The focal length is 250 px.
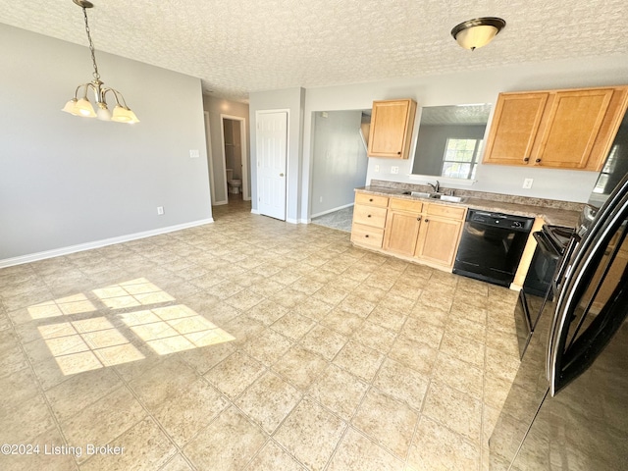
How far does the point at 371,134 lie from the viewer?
3631 millimetres

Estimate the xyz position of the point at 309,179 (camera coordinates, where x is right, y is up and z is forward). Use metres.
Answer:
(-0.09, 1.09, 4.76)

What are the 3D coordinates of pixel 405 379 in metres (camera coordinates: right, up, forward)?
(0.61, -0.95, 1.63)

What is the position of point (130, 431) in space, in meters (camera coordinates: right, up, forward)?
(-0.93, -0.99, 1.25)

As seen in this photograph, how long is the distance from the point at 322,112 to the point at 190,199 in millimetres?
2936

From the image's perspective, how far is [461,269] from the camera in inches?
121

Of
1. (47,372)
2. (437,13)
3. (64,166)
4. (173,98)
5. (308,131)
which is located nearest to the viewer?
(47,372)

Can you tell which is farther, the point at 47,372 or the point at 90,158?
the point at 90,158

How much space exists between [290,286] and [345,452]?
1.62 meters

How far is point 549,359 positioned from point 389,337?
53.9 inches

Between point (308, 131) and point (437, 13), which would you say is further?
point (308, 131)

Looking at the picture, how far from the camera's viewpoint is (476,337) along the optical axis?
2.05m

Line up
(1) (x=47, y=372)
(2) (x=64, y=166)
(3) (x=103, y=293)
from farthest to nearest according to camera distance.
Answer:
1. (2) (x=64, y=166)
2. (3) (x=103, y=293)
3. (1) (x=47, y=372)

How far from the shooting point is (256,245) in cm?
376

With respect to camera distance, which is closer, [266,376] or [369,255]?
[266,376]

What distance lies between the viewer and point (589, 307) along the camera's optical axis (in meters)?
0.62

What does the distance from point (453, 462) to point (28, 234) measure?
448 cm

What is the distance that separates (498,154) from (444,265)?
1439 millimetres

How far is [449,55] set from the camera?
2.67 meters

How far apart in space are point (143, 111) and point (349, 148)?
4.06 meters

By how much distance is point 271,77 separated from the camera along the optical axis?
382 centimetres

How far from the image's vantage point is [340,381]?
1590 mm

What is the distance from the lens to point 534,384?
2.84 feet
